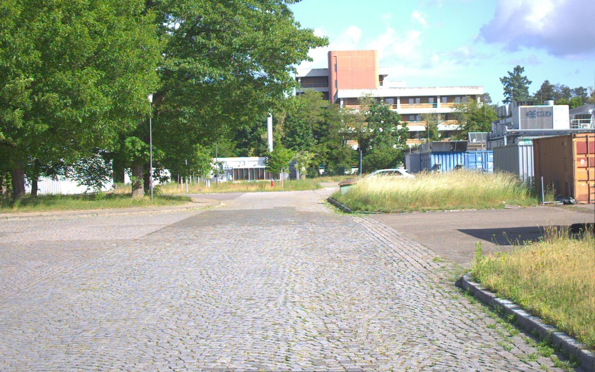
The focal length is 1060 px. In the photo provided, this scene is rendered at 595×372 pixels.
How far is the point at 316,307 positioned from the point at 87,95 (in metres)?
29.5

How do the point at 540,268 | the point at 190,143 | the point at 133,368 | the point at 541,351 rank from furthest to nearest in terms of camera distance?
the point at 190,143
the point at 540,268
the point at 541,351
the point at 133,368

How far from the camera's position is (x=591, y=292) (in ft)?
35.2

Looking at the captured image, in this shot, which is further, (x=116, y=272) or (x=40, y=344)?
(x=116, y=272)

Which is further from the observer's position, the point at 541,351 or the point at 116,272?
the point at 116,272

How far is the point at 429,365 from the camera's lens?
8.51 meters

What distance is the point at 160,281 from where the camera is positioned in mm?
14927

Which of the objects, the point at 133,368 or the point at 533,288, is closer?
the point at 133,368

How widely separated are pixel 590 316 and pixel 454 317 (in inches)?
80.9

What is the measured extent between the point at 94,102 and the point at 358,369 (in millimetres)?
33141

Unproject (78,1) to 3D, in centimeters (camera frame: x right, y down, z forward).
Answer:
(-798, -659, 3906)

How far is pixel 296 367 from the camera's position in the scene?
8.31 m

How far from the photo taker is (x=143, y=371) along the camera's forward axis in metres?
8.15

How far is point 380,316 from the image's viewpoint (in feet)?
37.7

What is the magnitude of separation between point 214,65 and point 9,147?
455 inches

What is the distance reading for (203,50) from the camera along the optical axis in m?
53.6

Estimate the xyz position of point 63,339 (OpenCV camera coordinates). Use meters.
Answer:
(-2.18, 1.47, 9.99)

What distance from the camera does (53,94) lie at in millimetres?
39907

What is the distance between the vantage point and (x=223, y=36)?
52220 mm

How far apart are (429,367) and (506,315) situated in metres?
3.27

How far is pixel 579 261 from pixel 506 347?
14.9 ft

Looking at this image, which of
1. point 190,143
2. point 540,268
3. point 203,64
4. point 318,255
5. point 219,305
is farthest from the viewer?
point 190,143

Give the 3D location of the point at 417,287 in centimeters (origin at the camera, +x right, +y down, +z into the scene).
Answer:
(165, 142, 1440)
